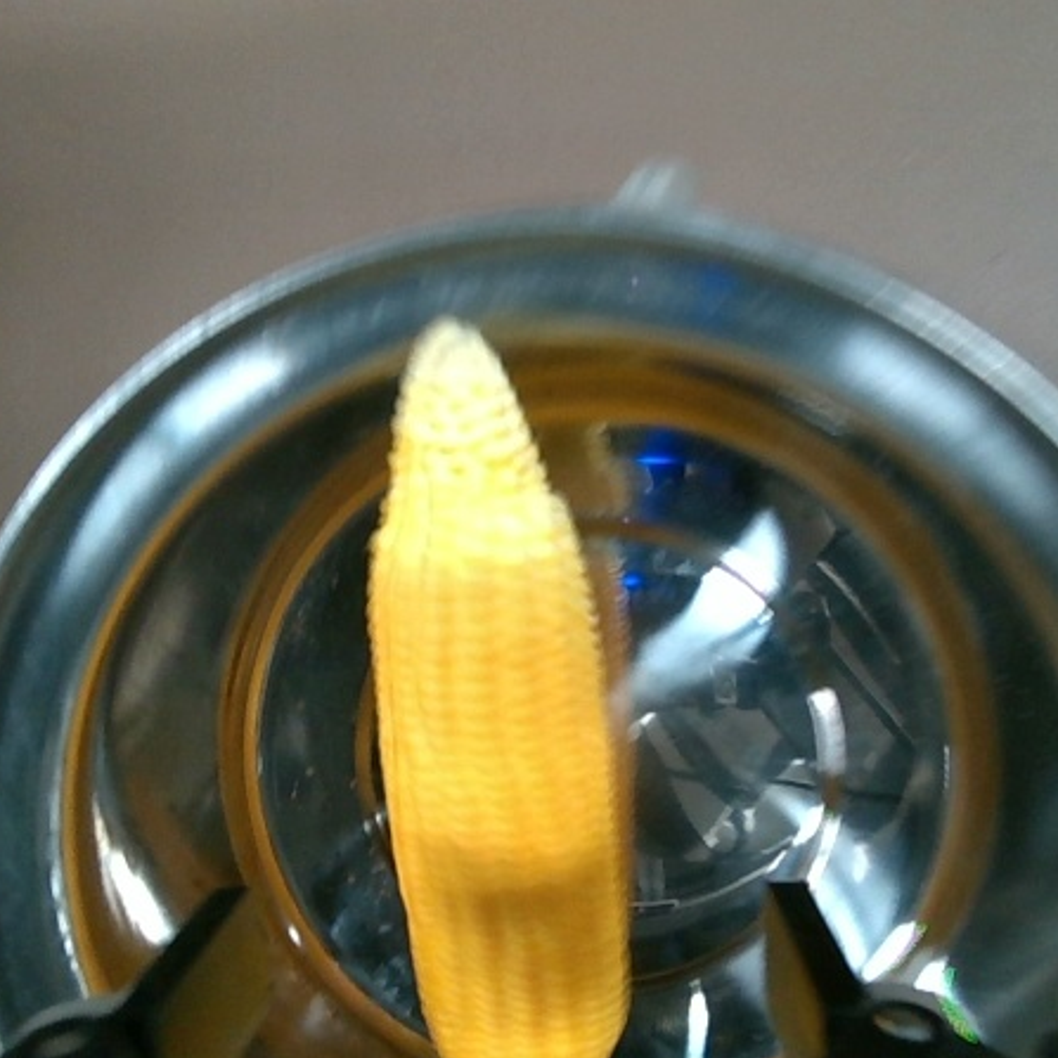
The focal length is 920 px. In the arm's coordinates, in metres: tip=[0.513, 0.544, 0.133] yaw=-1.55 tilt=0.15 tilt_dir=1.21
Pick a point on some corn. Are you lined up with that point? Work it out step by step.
Corn: at (500, 779)
Going straight down, the gripper lands at: (524, 884)
Error right in the image ≈ -0.004 m
Error up in the image ≈ 0.021 m
Image right, in the arm's axes = (cos(yaw), sin(yaw)) = (cos(-1.55), sin(-1.55)) = (0.021, -1.000)
Image up, in the arm's axes = (-sin(yaw), cos(yaw)) = (1.000, 0.021)
Move = error right × image right + error up × image up = -0.004 × (0.021, -1.000) + 0.021 × (1.000, 0.021) = (0.021, 0.004) m
Target = tip + move = (0.513, 0.544) + (0.021, 0.004) = (0.534, 0.548) m
Distance to move = √(0.021² + 0.004²) = 0.021 m
Lined up (within 0.02 m)? 0.021 ≥ 0.02, so no
